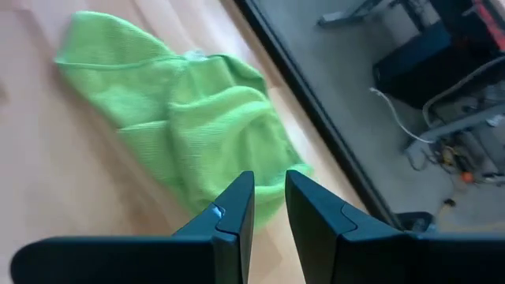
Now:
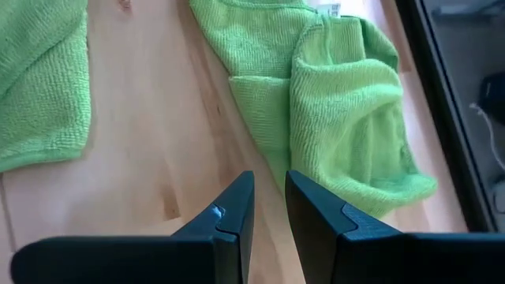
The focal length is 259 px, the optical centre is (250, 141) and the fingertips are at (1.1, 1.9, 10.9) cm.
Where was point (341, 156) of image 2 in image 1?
[229, 168]
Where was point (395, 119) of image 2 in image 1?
[275, 126]
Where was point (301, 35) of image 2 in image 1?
[172, 81]
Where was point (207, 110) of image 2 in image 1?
[104, 164]
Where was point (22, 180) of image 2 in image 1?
out of view
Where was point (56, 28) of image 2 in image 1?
out of view
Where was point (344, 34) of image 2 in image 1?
[210, 71]
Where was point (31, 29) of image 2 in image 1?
out of view
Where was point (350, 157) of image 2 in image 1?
[239, 167]
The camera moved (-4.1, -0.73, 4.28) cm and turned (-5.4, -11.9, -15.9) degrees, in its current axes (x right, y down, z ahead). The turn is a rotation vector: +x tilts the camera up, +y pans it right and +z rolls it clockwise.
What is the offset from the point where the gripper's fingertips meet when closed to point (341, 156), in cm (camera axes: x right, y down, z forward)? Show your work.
Same point in image 1: (229, 168)
Lens distortion: small
Corrected for the turn = (229, 168) rotated by (5.4, 11.9, 15.9) degrees = (279, 144)
Disparity in x = 279 - 341 = -62 px
Pixels from centre = 279 - 250 = 29 px
Depth = (focal length * move right - pixels from centre * move ahead) / disparity = (259 * (-4.1) - 29 * 4.28) / (-62) = (-1061.9 - 124.12) / (-62) = -1186.02 / (-62) = 19.1 cm
Right of the camera = (x - centre x) * depth / focal length = (341 - 250) * 19.1 / 259 = 6.7 cm
Down from the camera = (y - centre y) * depth / focal length = (156 - 141) * 19.1 / 259 = 1.1 cm
Offset = (right, down, depth) - fingertips = (6.7, 1.1, 19.1) - (1.1, 1.9, 10.9) = (5.6, -0.8, 8.2) cm
Between the fingers? no
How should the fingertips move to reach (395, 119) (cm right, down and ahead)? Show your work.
Same point in image 1: (275, 126)
Lens distortion: small
Corrected for the turn = (275, 126) rotated by (5.4, 11.9, 15.9) degrees = (338, 116)
Disparity in x = 338 - 395 = -57 px
Pixels from centre = 338 - 250 = 88 px
Depth = (focal length * move right - pixels from centre * move ahead) / disparity = (259 * (-4.1) - 88 * 4.28) / (-57) = (-1061.9 - 376.64) / (-57) = -1438.54 / (-57) = 25.2 cm
Right of the camera = (x - centre x) * depth / focal length = (395 - 250) * 25.2 / 259 = 14.1 cm
Down from the camera = (y - centre y) * depth / focal length = (119 - 141) * 25.2 / 259 = -2.1 cm
Offset = (right, down, depth) - fingertips = (14.1, -2.1, 25.2) - (1.1, 1.9, 10.9) = (13.0, -4.0, 14.3) cm
Between the fingers? no
